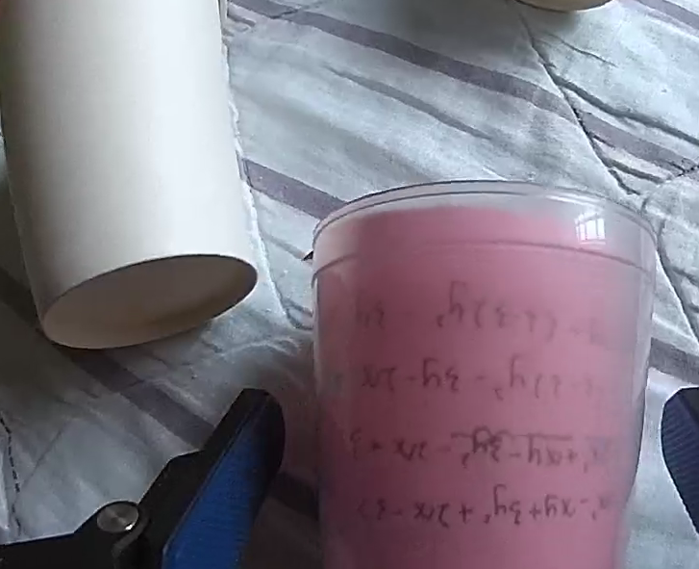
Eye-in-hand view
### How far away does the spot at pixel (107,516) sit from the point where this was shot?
approx. 8.2 cm

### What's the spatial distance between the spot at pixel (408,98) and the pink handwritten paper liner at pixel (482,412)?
approx. 11.3 cm

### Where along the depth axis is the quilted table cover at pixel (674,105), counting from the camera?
approx. 15.8 cm

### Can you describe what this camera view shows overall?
A clear cup with pink paper inside, marked with upside-down handwritten maths, sits between the blue and black jaws of a gripper. To its left lies a white cylinder, and both rest on a pale, wrinkled quilted fabric with darker stripes. Part of another pale object shows at the top edge.

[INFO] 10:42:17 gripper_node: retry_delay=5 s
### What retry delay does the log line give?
The log line gives a retry delay of 5 s.

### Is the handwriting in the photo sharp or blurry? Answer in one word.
Blurry

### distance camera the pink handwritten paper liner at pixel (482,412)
approx. 8.3 cm

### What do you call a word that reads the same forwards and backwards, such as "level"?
A word that reads the same in both directions is called a palindrome.

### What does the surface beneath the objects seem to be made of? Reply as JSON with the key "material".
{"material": "fabric"}

